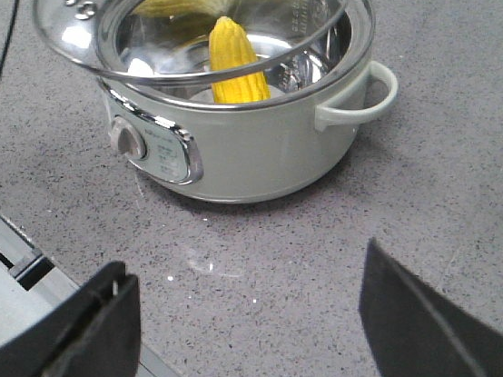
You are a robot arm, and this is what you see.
Q: For alignment with the lid at pixel 133,21, what lateral step should the arm take?
[1] 10.3 centimetres to the left
[2] 10.3 centimetres to the right
A: 1
Q: For alignment with the corn at pixel 230,46, what lateral step should the arm take?
A: 1.4 centimetres to the left
Q: For alignment with the knob at pixel 127,142, what lateral step should the arm take?
[1] 9.5 centimetres to the left
[2] 9.5 centimetres to the right
A: 1
